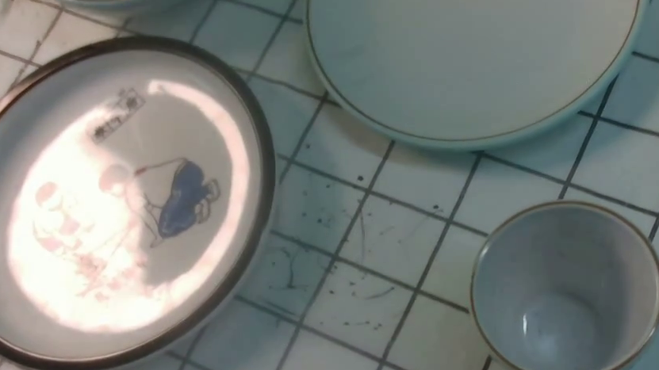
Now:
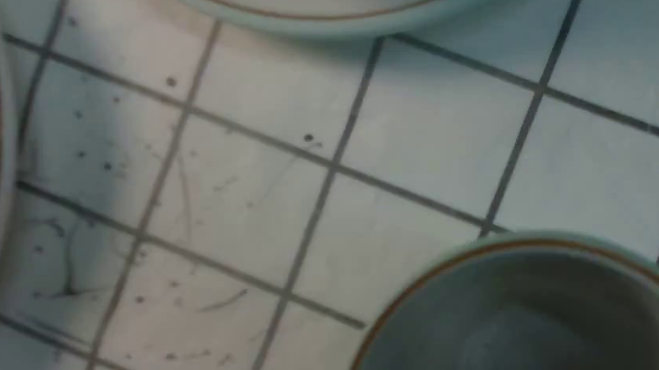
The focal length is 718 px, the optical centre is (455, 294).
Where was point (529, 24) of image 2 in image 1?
[561, 152]
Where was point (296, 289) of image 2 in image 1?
[422, 288]
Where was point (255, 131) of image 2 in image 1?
[407, 203]
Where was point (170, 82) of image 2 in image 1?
[360, 178]
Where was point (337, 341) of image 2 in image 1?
[446, 316]
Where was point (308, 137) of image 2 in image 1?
[436, 206]
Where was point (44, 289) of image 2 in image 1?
[275, 285]
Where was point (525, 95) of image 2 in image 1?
[558, 186]
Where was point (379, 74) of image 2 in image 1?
[477, 175]
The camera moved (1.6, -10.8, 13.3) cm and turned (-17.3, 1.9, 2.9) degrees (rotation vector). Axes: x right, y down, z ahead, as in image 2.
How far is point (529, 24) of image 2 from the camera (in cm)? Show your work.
Same point in image 1: (561, 152)
Lens distortion: small
Without the rotation = (561, 152) rotated by (17.3, -1.9, -2.9) degrees = (533, -100)
Disparity in y = -100 - 24 = -124 px
Pixels from centre = -100 - 294 = -394 px
Depth = (focal length × move down - pixels from centre × move ahead) / disparity = (718 × (-10.8) - (-394) × 13.3) / (-124) = (-7754.4 - (-5240.2)) / (-124) = -2514.2 / (-124) = 20.3 cm
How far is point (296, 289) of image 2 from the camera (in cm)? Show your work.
Same point in image 1: (422, 288)
Lens distortion: small
Without the rotation = (422, 288) rotated by (17.3, -1.9, -2.9) degrees = (390, 66)
Disparity in y = 66 - 289 = -223 px
Pixels from centre = 66 - 294 = -228 px
Depth = (focal length × move down - pixels from centre × move ahead) / disparity = (718 × (-10.8) - (-228) × 13.3) / (-223) = (-7754.4 - (-3032.4)) / (-223) = -4722 / (-223) = 21.2 cm
